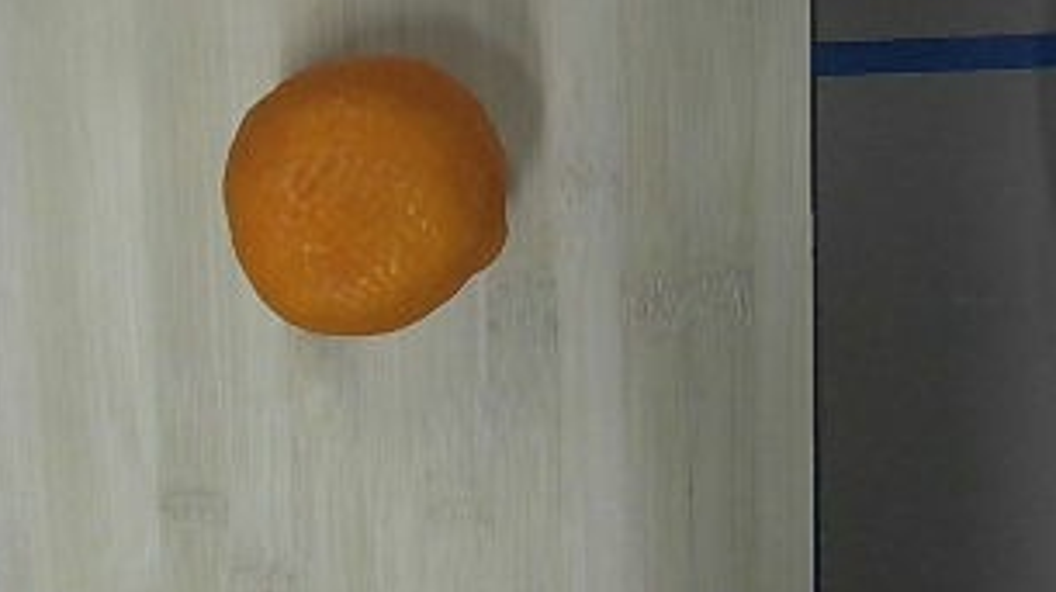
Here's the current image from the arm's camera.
(1) In which direction, left or right, would the orange at (361, 188) need to slide to be horizontally centred in this wrist-camera image?
Solution: right
(2) Is the gripper opening of 12 cm wide enough to fit around the orange at (361, 188)? True or false?
Solution: true
